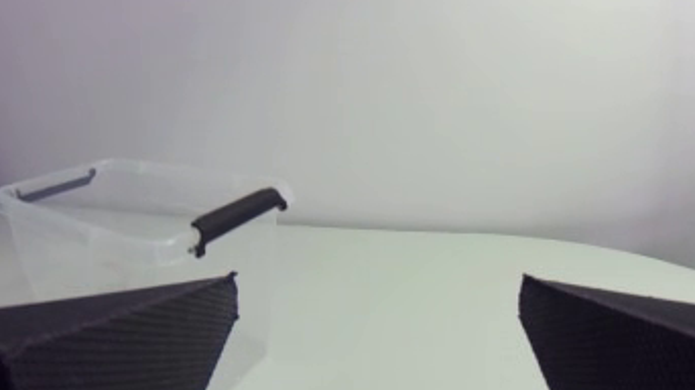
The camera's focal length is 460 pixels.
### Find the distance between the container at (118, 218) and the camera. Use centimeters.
Approximately 52.2 cm.

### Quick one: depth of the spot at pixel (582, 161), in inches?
Approximately 29.7 in.

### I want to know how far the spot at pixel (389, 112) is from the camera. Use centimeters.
Approximately 77.7 cm.

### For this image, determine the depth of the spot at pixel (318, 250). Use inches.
Approximately 28.4 in.

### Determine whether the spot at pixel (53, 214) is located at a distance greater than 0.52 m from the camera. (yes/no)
No.

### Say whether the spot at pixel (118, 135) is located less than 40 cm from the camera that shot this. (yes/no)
No.

